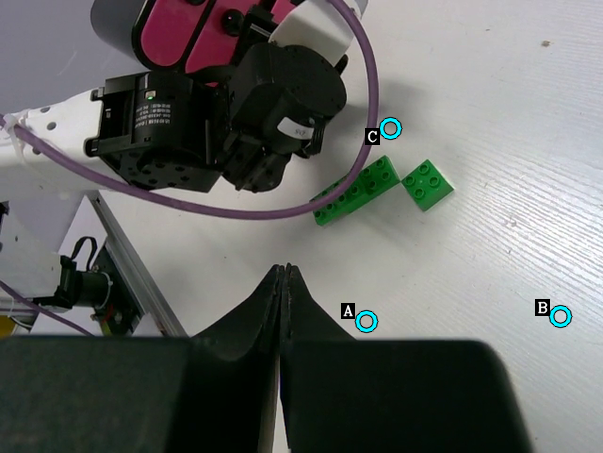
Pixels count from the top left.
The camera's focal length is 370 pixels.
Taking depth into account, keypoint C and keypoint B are 229 millimeters apart.
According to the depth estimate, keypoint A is 357 millimeters from the camera.
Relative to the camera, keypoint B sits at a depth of 264 millimeters.
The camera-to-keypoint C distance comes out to 387 millimeters.
